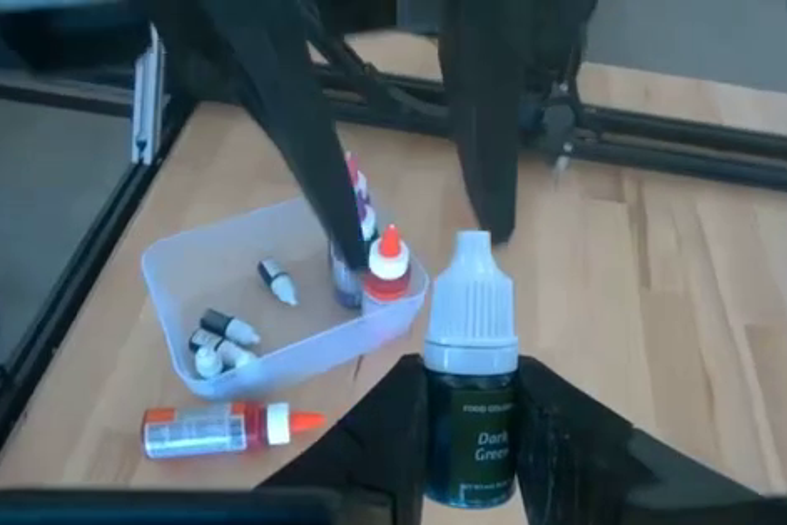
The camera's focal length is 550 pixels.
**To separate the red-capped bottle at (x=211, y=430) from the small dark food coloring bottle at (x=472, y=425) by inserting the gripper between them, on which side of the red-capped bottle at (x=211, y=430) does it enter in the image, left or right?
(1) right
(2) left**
(1)

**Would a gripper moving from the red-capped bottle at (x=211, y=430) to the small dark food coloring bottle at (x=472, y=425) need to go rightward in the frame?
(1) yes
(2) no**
(1)

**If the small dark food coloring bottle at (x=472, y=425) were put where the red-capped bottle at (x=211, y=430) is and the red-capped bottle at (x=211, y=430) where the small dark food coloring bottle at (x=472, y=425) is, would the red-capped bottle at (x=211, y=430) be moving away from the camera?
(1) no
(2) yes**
(1)

